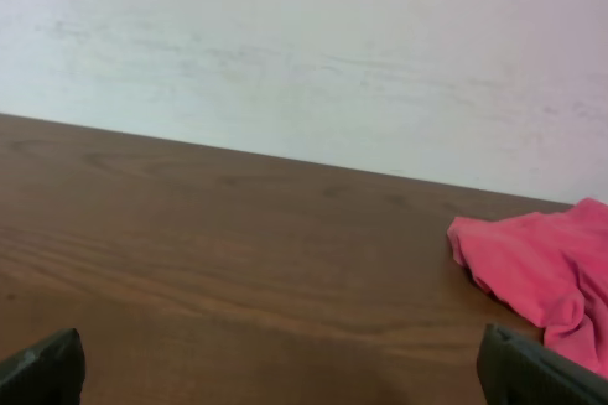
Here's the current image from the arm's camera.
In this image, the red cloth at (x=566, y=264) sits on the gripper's right.
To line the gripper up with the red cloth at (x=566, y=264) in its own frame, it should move 303 mm right and 153 mm down.
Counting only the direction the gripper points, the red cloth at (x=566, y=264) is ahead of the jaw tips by 291 mm.
